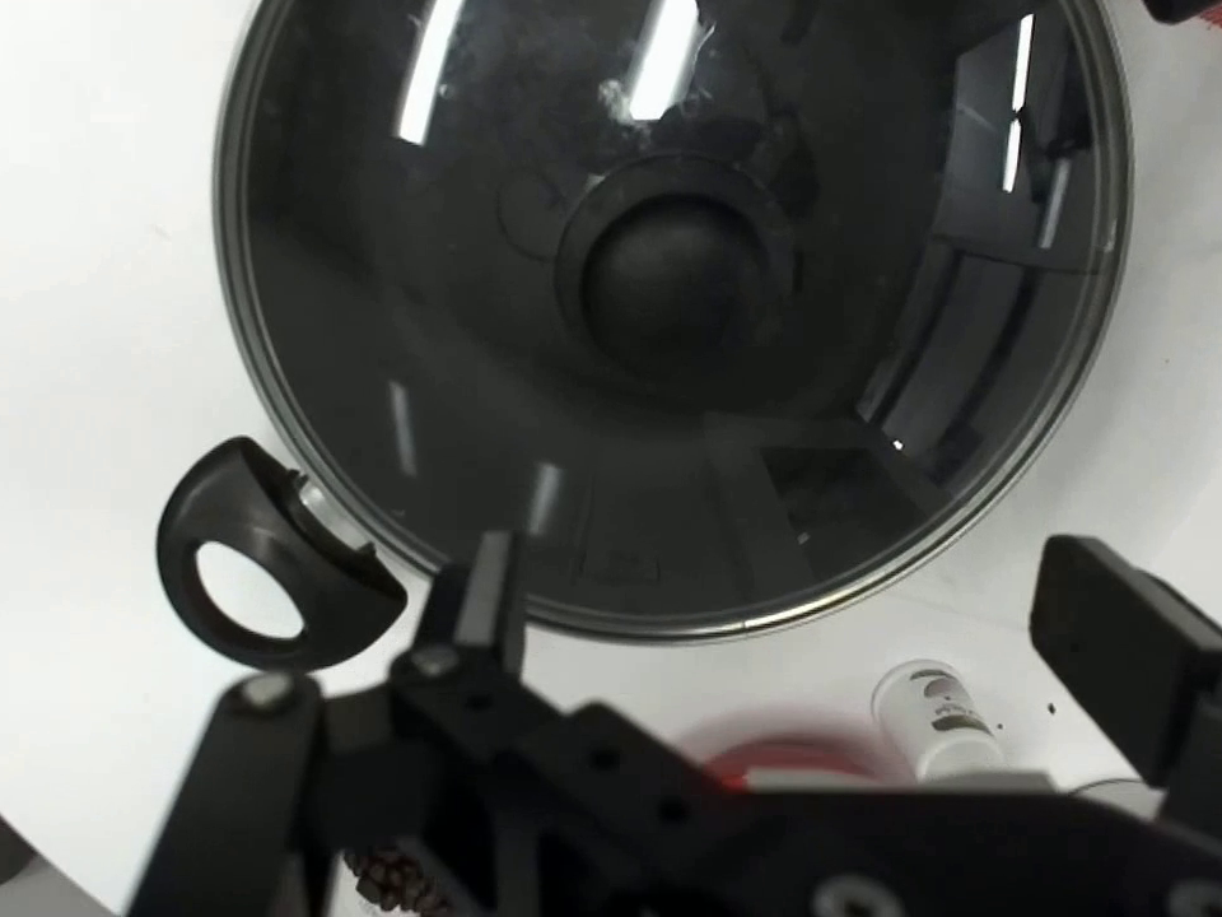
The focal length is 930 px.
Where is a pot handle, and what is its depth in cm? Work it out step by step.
Position in the image: (234, 507)
Edges: (180, 484), (347, 658)
Span in the image = sqrt((347 - 180)^2 + (658 - 484)^2) = 241 px
Physical span: about 7.9 cm
Depth = focal length * physical span / span in the image = 930 * 7.9 / 241 = 30.5 cm
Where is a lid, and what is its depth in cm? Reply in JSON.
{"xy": [788, 377], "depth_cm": 35.8}
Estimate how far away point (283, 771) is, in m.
0.094
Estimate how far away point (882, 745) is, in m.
0.460
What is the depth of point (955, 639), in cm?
43.7
